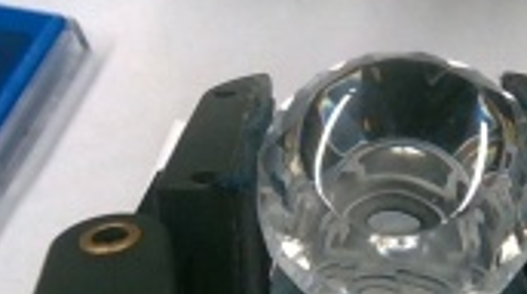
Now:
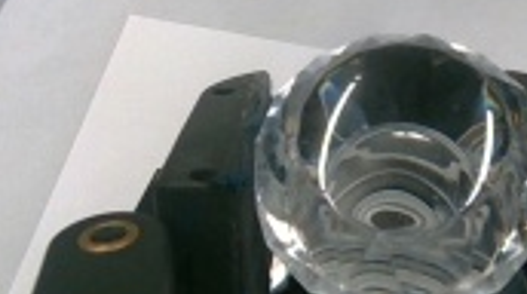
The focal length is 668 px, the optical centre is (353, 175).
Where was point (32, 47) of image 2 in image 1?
[97, 148]
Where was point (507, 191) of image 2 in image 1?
moved
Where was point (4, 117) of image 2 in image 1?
[75, 204]
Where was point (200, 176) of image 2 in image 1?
on the gripper
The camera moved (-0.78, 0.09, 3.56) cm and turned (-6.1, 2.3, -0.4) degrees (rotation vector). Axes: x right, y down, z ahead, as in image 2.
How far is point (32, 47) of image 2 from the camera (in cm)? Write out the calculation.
In image 1: (97, 148)
Lens distortion: small
Corrected for the turn = (97, 148) rotated by (6.1, -2.3, 0.4) degrees = (63, 73)
Shift in x = 63 - 32 = 31 px
Pixels from centre = 63 - 353 = -290 px
Depth = (focal length × move right - pixels from centre × move ahead) / shift = (668 × (-0.78) - (-290) × 3.56) / 31 = (-521.04 - (-1032.4)) / 31 = 511.36 / 31 = 16.5 cm
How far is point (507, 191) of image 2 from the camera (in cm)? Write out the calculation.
In image 1: it moved, so can't triangulate
Depth by eye ≈ 8.4 cm
